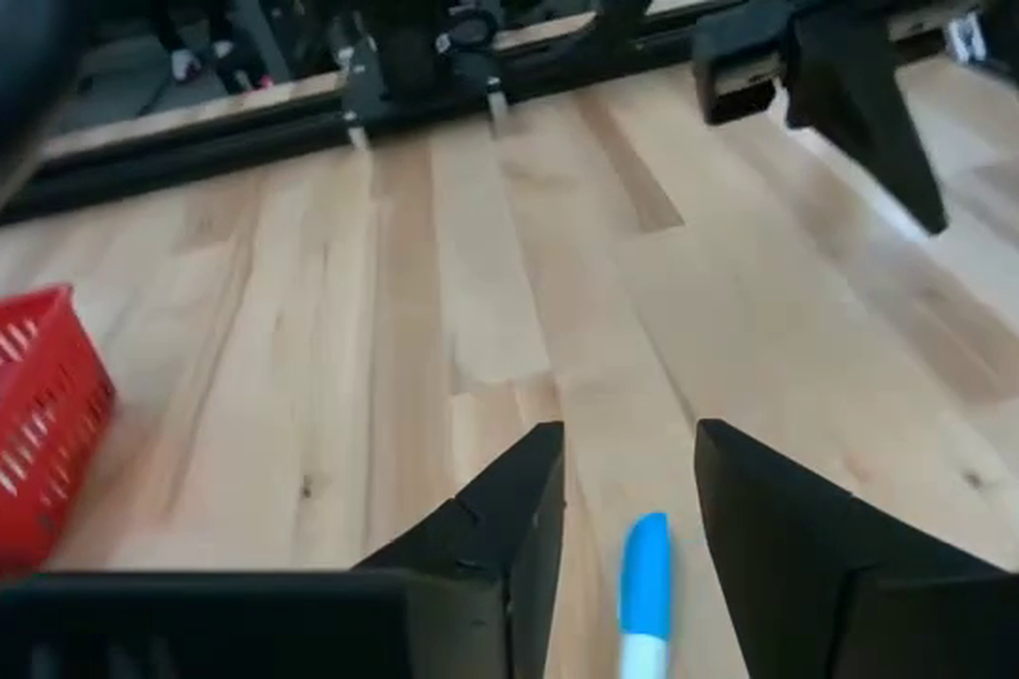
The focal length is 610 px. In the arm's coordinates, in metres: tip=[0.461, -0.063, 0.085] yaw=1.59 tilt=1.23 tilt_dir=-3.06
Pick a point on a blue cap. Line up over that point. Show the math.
Blue cap: pixel (646, 574)
Spot straight below the gripper: (679, 653)
Error right in the picture ≈ -0.006 m
Error up in the picture ≈ 0.021 m
Picture right, in the arm's axes = (cos(yaw), sin(yaw)) = (cos(1.59), sin(1.59)) = (-0.019, 1.000)
Picture up, in the arm's axes = (-sin(yaw), cos(yaw)) = (-1.000, -0.019)
Move = error right × picture right + error up × picture up = -0.006 × (-0.019, 1.000) + 0.021 × (-1.000, -0.019) = (-0.021, -0.006) m
New position = tip + move = (0.461, -0.063) + (-0.021, -0.006) = (0.440, -0.069) m
Distance to move = √((-0.021)² + (-0.006)²) = 0.022 m
Lined up before moving (within 0.02 m)? 0.022 ≥ 0.02, so no
